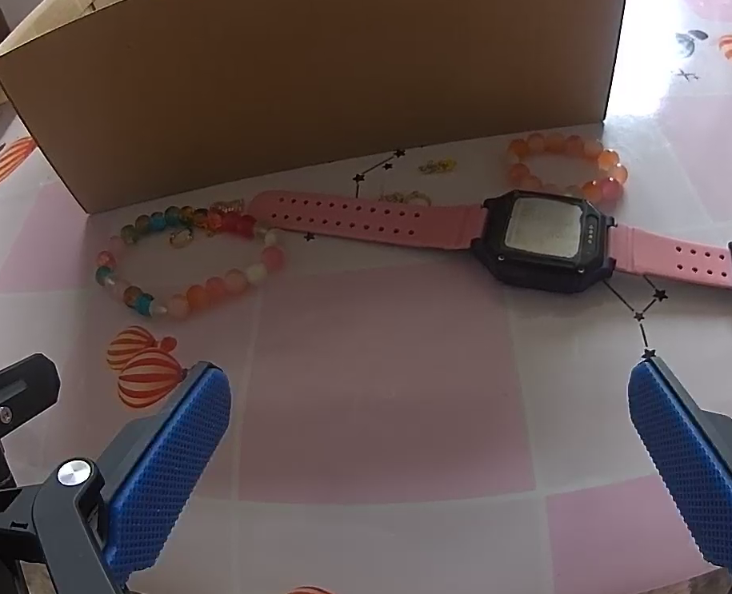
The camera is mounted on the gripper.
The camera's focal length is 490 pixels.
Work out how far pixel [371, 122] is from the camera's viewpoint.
It's 8.8 in away.
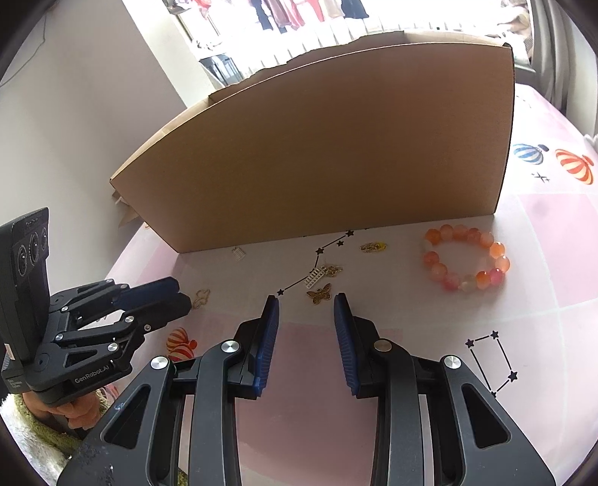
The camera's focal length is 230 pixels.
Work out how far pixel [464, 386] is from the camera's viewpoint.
It's 1.9 in away.
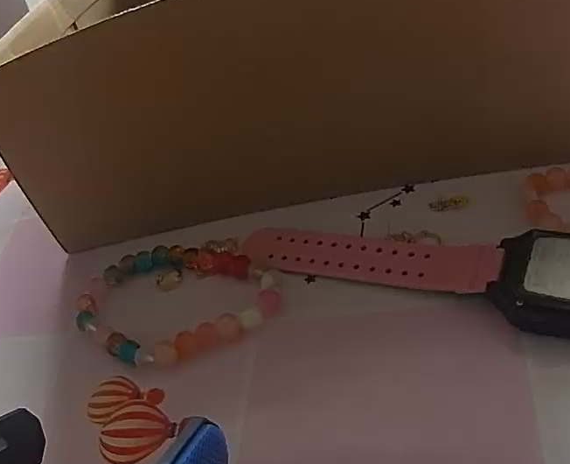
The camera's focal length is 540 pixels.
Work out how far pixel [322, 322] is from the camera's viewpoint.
It's 8.0 in away.
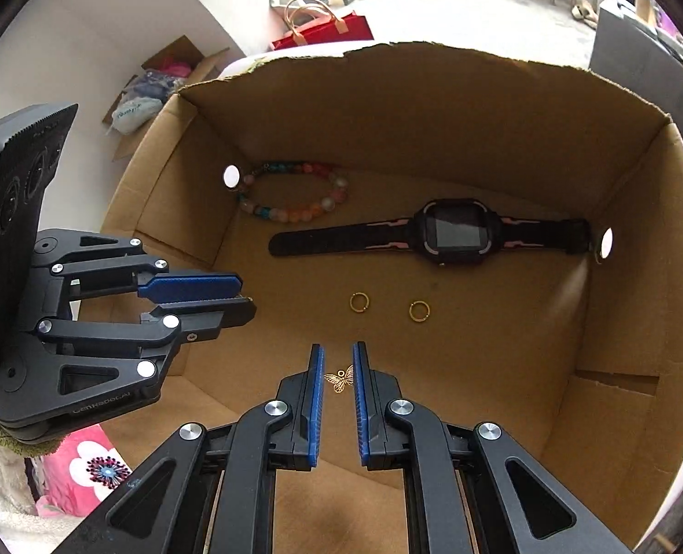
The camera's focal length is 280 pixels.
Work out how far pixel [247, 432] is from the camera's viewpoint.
It's 2.6 in away.
